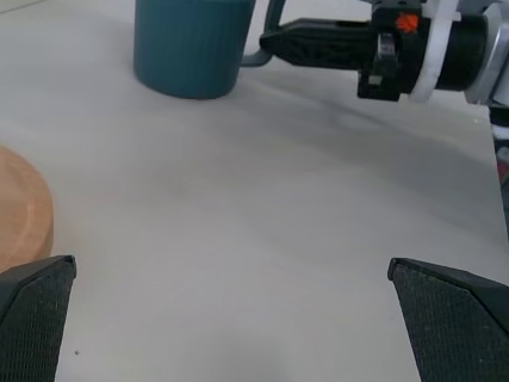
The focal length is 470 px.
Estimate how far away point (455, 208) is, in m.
0.264
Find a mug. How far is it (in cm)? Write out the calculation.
Location: (197, 14)
Opposite edges: (135, 23), (250, 23)
Span in pixels = 250 − 135 = 115 px
Physical span ≈ 7.2 cm
Distance from the camera = focal length × physical span / span in pixels = 470 × 7.2 / 115 = 29.4 cm
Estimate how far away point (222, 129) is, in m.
0.289
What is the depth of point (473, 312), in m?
0.074
